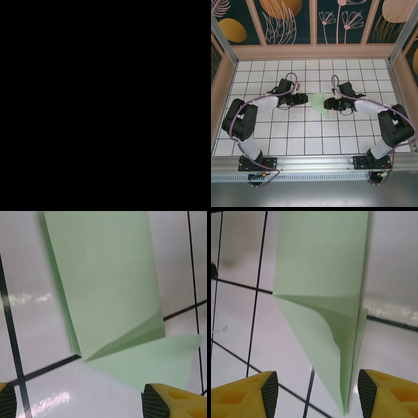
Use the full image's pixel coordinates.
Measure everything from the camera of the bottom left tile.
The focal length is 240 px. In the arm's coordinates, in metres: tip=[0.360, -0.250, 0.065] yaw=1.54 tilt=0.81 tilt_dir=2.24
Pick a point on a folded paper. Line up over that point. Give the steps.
Folded paper: at (108, 286)
Where the gripper would land: (19, 368)
Offset right in the image ≈ 0.067 m
Offset up in the image ≈ 0.050 m
Image right, in the arm's axes = (cos(yaw), sin(yaw)) = (cos(1.54), sin(1.54)) = (0.031, 1.000)
Image up, in the arm's axes = (-sin(yaw), cos(yaw)) = (-1.000, 0.031)
Move = offset right × image right + offset up × image up = 0.067 × (0.031, 1.000) + 0.050 × (-1.000, 0.031) = (-0.048, 0.069) m
Target = tip + move = (0.360, -0.250) + (-0.048, 0.069) = (0.312, -0.181) m
Length of the move = √((-0.048)² + 0.069²) = 0.084 m
Lined up to begin with (within 0.02 m)? 0.084 ≥ 0.02, so no
